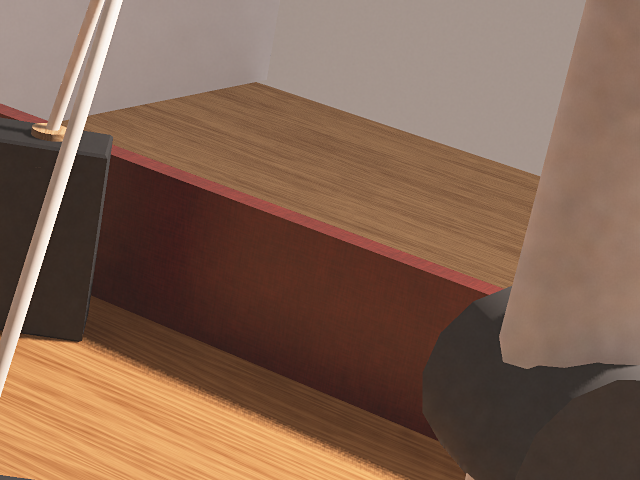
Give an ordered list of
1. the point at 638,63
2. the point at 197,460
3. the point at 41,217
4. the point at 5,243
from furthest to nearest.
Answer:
the point at 5,243, the point at 197,460, the point at 41,217, the point at 638,63

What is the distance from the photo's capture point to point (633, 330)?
31.74 inches

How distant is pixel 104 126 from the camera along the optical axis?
497.2 centimetres

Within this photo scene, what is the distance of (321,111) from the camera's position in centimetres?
551.8

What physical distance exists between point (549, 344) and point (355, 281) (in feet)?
1.387

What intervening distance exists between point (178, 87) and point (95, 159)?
4173mm

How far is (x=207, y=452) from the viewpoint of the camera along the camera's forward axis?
1142 mm

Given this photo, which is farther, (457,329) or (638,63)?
(457,329)

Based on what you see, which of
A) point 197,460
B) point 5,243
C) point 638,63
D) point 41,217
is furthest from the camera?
point 5,243

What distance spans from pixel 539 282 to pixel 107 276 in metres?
0.588

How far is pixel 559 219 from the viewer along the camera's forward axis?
803 millimetres

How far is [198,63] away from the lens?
5.416 m

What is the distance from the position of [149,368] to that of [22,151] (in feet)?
0.567

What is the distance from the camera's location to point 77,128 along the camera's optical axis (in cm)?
100.6

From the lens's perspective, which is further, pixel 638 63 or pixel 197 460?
pixel 197 460

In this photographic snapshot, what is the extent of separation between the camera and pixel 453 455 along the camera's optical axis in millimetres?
881

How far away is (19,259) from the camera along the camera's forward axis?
124.6 cm

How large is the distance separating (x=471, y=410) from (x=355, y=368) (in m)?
0.405

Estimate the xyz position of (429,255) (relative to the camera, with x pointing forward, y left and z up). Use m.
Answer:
(4.421, -0.269, -0.038)

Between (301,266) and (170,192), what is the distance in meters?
0.118

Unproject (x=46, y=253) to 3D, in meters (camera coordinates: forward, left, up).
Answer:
(1.245, 0.189, -0.009)

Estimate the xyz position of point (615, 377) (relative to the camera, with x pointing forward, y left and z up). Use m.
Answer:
(0.795, -0.130, -0.061)

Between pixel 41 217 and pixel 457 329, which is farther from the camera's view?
pixel 41 217
